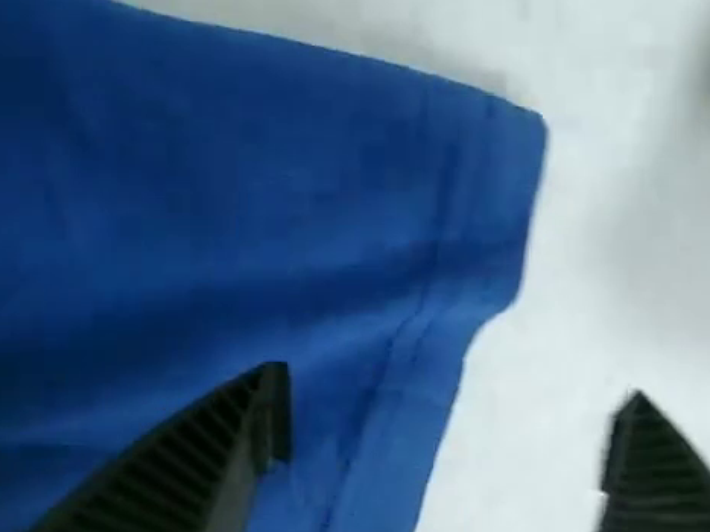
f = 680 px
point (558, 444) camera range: 19.0 centimeters
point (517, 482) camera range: 19.4 centimeters
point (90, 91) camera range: 15.2 centimeters
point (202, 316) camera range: 16.7 centimeters
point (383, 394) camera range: 18.0 centimeters
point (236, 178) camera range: 15.7 centimeters
